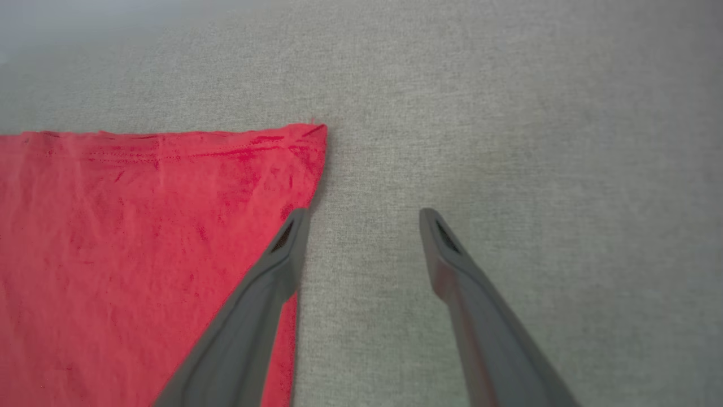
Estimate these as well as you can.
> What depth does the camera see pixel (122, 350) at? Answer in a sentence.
I'd estimate 167 millimeters.
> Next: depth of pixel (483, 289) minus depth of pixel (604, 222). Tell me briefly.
About -73 millimeters.
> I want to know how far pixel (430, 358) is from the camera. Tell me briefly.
Depth: 143 millimeters.
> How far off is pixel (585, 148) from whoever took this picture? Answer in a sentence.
Its depth is about 156 millimeters.
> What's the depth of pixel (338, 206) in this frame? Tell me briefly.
167 millimeters.
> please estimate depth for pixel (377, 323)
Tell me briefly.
About 150 millimeters from the camera.
